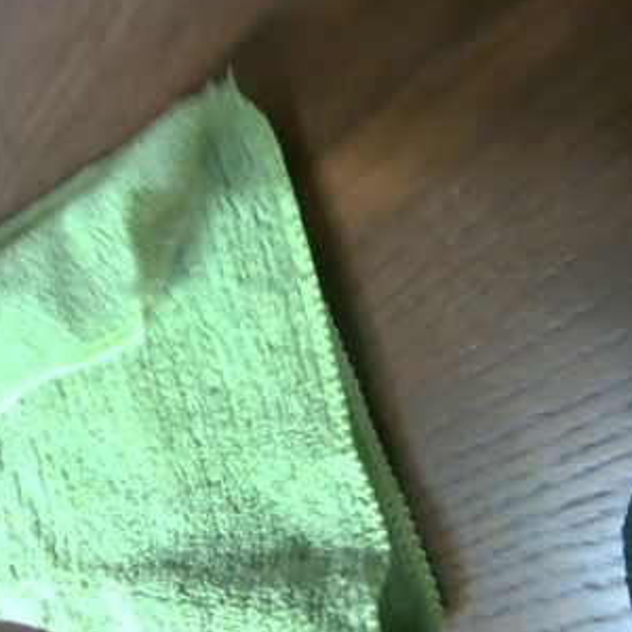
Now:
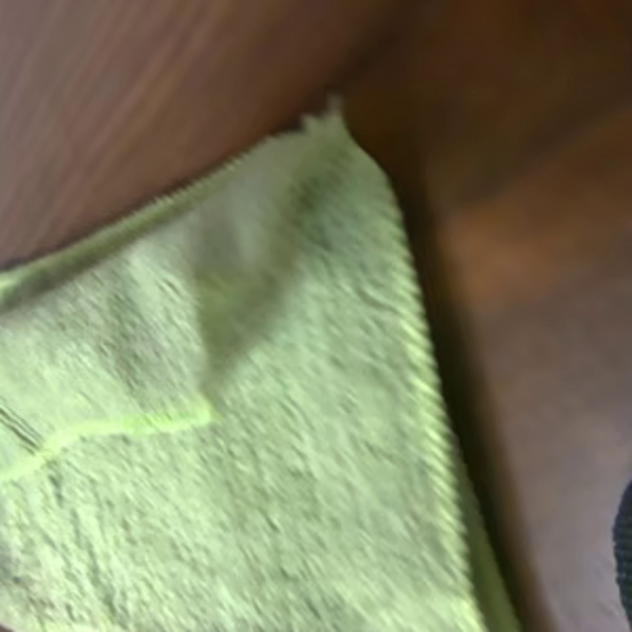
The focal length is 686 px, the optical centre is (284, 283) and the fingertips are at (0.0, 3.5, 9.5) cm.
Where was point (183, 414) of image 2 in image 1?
[118, 338]
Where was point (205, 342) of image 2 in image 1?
[135, 269]
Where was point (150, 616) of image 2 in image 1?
[90, 552]
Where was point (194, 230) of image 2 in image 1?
[120, 181]
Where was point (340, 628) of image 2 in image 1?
[255, 515]
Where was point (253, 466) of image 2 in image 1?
[177, 390]
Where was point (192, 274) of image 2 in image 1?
[120, 217]
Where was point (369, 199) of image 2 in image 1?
[259, 142]
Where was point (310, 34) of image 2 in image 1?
[207, 20]
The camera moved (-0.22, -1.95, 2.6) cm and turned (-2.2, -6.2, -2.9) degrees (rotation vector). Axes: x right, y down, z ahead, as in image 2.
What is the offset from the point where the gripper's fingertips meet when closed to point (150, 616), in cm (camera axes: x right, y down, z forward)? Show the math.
Same point in image 1: (90, 552)
Lens distortion: small
Without the rotation = (90, 552) rotated by (2.2, 6.2, 2.9) degrees = (158, 508)
Parallax in y = 508 - 616 = -108 px
Pixels from centre = 508 - 283 = 225 px
Depth = (focal length * move down - pixels from centre * move ahead) / parallax = (686 * (-1.95) - 225 * 2.6) / (-108) = (-1337.7 - 585) / (-108) = -1922.7 / (-108) = 17.8 cm
Right of the camera = (x - centre x) * depth / focal length = (150 - 284) * 17.8 / 686 = -3.5 cm
Down from the camera = (y - centre y) * depth / focal length = (616 - 283) * 17.8 / 686 = 8.6 cm
From the fingertips = (right, down, depth) - fingertips = (-3.5, 8.6, 17.8) - (0.0, 3.5, 9.5) = (-3.5, 5.1, 8.3) cm
Between the fingers? no
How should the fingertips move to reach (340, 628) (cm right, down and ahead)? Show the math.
Same point in image 1: (255, 515)
Lens distortion: small
Without the rotation = (255, 515) rotated by (2.2, 6.2, 2.9) degrees = (318, 486)
Parallax in y = 486 - 628 = -142 px
Pixels from centre = 486 - 283 = 203 px
Depth = (focal length * move down - pixels from centre * move ahead) / parallax = (686 * (-1.95) - 203 * 2.6) / (-142) = (-1337.7 - 527.8) / (-142) = -1865.5 / (-142) = 13.1 cm
Right of the camera = (x - centre x) * depth / focal length = (340 - 284) * 13.1 / 686 = 1.1 cm
Down from the camera = (y - centre y) * depth / focal length = (628 - 283) * 13.1 / 686 = 6.6 cm
From the fingertips = (right, down, depth) - fingertips = (1.1, 6.6, 13.1) - (0.0, 3.5, 9.5) = (1.1, 3.1, 3.6) cm
Between the fingers? no
